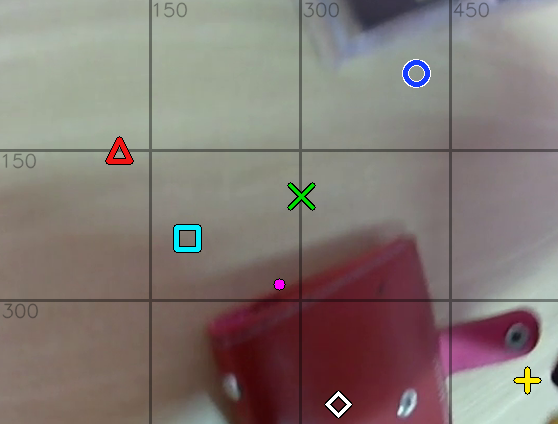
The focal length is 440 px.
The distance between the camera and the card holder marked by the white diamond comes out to 11.7 centimetres.
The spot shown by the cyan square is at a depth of 11.4 centimetres.
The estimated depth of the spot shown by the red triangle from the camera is 10.5 centimetres.
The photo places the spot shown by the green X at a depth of 13.2 centimetres.
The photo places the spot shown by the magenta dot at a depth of 12.6 centimetres.
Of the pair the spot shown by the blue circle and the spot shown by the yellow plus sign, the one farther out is the spot shown by the yellow plus sign.
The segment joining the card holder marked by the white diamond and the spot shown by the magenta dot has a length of 3.9 centimetres.
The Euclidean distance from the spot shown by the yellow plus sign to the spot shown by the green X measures 17.5 centimetres.
